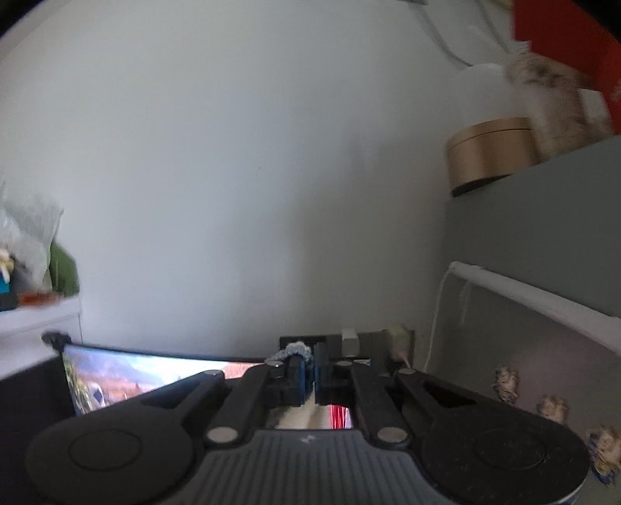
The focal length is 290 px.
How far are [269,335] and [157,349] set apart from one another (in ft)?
0.800

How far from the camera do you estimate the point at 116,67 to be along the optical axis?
0.476 meters

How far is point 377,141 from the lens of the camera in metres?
0.503

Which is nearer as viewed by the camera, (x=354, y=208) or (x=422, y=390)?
(x=422, y=390)

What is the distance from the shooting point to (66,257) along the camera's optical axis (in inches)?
19.53

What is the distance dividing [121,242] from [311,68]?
1.775 ft

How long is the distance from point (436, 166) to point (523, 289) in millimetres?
383

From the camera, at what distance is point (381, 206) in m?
0.504

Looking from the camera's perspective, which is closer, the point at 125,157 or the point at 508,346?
the point at 508,346

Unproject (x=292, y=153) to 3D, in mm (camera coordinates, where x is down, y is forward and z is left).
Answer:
(-232, 506, 41)

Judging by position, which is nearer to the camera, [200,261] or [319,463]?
[319,463]

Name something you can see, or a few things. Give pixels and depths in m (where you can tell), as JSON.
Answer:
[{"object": "grey cabinet", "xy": [543, 232], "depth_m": 0.172}, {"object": "white shelf", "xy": [35, 322]}, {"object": "gold round tin", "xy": [489, 155], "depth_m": 0.239}, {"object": "lit monitor", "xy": [155, 375], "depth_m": 0.403}]

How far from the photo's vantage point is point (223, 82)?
1.628 feet

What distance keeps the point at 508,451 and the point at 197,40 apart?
2.697 ft

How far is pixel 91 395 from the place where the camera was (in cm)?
40.2

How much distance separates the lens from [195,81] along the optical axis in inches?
19.44

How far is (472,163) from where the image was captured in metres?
0.261

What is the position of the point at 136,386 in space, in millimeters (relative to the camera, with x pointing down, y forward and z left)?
(183, 402, 302)
